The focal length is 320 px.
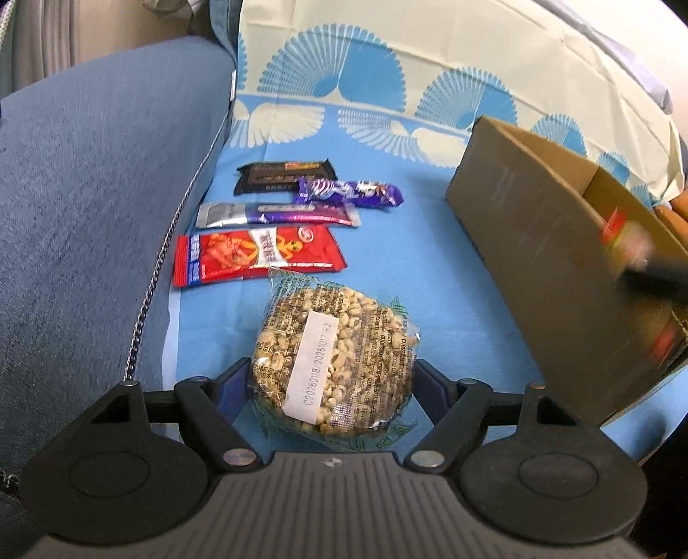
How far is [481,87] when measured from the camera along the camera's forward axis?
0.536m

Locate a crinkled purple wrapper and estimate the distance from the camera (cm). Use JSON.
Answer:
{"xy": [351, 192], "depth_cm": 33.4}

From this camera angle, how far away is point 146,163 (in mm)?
162

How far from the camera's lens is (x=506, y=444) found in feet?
0.190

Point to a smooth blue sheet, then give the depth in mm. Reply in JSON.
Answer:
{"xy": [409, 267], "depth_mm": 298}

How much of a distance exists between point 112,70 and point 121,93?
5.2 cm

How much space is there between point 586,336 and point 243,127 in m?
0.538

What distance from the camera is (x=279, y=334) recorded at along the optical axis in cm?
14.3

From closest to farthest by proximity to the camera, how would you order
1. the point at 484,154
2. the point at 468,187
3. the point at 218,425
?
the point at 218,425 → the point at 484,154 → the point at 468,187

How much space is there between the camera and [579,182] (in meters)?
0.398

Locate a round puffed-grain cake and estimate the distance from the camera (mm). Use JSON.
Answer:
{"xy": [333, 366], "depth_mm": 136}

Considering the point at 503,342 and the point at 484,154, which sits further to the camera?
the point at 484,154

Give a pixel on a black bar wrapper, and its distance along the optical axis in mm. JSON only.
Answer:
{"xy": [285, 175], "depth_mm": 345}

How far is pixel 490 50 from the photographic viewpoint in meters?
0.485

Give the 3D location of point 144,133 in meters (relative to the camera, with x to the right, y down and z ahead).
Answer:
(-0.120, -0.095, 0.157)

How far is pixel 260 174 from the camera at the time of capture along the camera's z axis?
33.9cm

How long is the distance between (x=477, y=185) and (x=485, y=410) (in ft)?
1.067

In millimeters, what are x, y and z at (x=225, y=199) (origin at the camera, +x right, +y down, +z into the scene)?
(-122, -95, 328)

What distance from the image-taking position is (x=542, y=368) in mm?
236

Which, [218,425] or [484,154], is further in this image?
[484,154]

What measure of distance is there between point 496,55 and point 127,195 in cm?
72.9

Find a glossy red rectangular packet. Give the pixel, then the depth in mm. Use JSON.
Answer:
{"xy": [257, 255], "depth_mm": 259}
